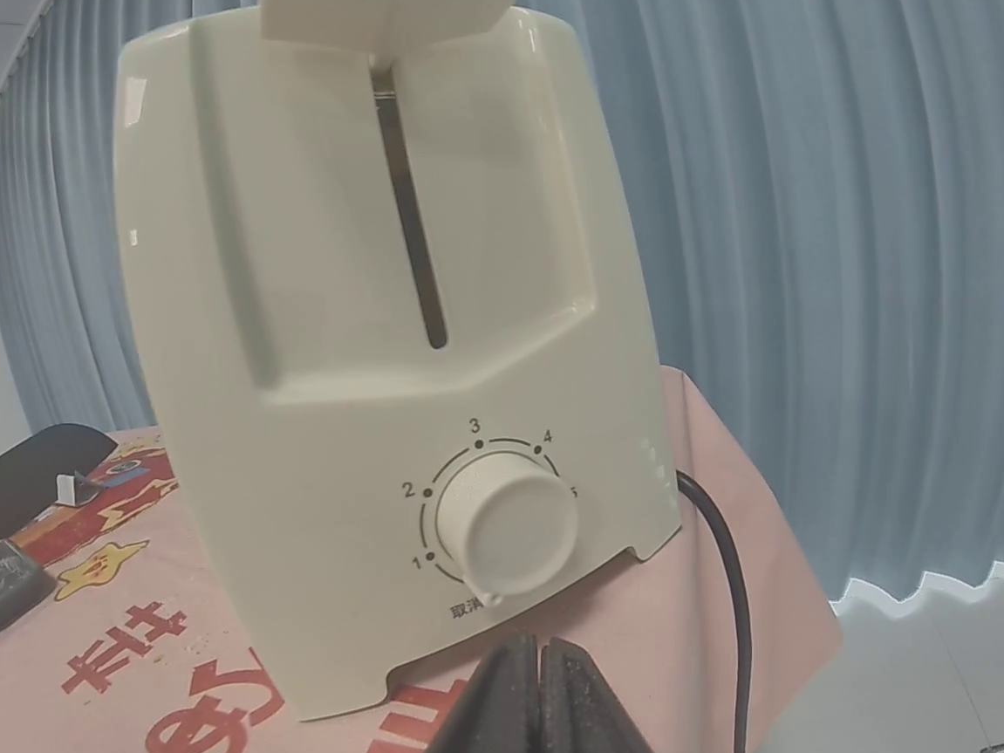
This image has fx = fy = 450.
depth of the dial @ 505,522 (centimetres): 9.1
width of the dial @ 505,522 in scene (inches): 1.1
